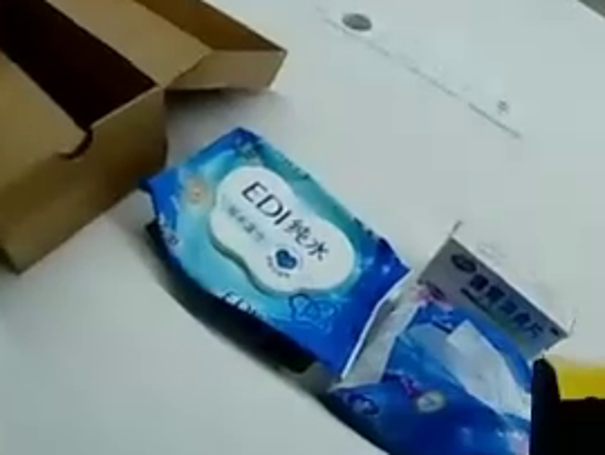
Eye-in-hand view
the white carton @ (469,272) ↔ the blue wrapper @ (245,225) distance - 16.2 centimeters.
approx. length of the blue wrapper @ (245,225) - 17.2 centimeters.
